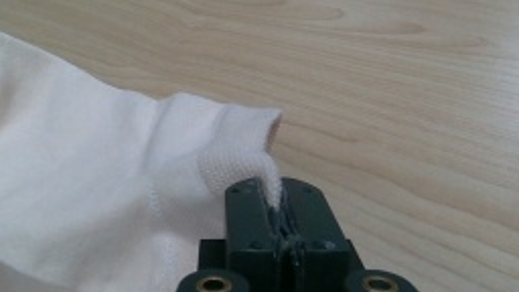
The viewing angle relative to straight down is 41°.
